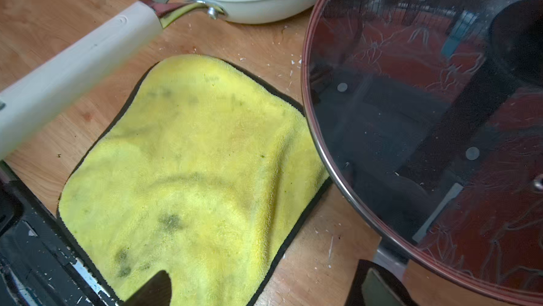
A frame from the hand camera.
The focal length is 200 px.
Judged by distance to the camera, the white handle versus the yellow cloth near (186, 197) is closer.
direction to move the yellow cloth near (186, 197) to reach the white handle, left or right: left
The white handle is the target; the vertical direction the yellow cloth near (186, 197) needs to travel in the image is up.
